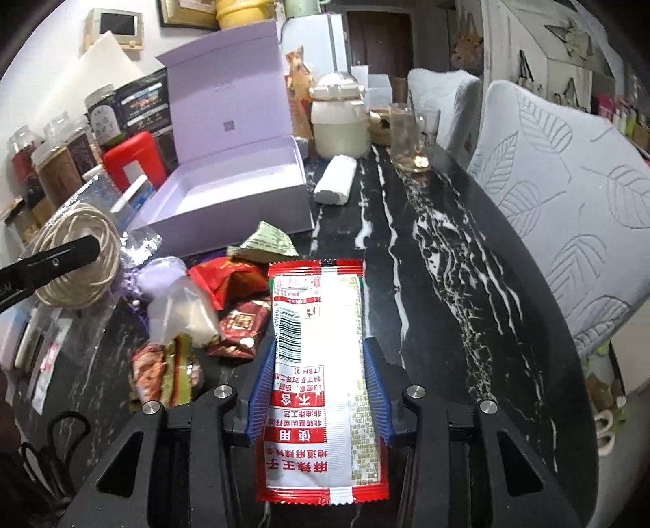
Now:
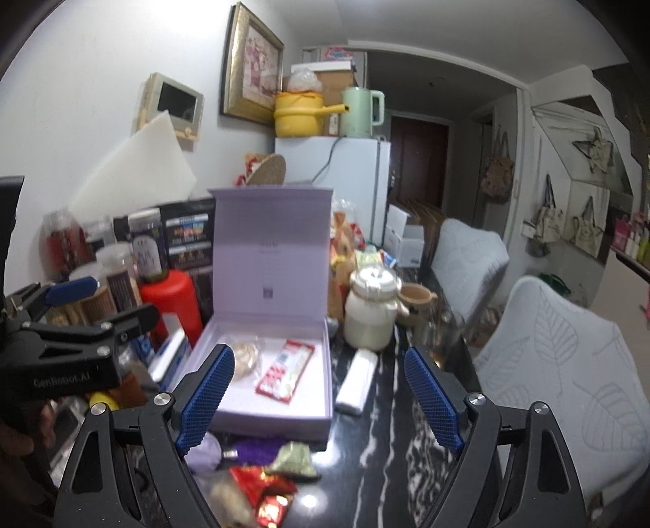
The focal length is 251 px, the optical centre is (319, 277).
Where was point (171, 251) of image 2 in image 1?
[129, 123]
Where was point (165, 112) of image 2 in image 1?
[108, 32]
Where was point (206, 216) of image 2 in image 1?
[159, 84]
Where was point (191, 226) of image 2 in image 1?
[146, 97]
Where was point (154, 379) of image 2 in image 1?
[114, 213]
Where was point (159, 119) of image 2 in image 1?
[102, 38]
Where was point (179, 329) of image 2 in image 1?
[142, 175]
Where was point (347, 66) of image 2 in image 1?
out of view
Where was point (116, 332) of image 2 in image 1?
on the gripper
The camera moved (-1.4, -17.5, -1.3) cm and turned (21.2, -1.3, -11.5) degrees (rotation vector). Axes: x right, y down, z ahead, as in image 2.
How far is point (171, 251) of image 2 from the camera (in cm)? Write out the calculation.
In image 1: (129, 123)
Lens distortion: too large to triangulate
Estimated depth ≈ 41.6 cm
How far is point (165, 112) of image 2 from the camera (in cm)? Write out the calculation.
In image 1: (108, 32)
Lens distortion: too large to triangulate
Estimated depth ≈ 42.2 cm
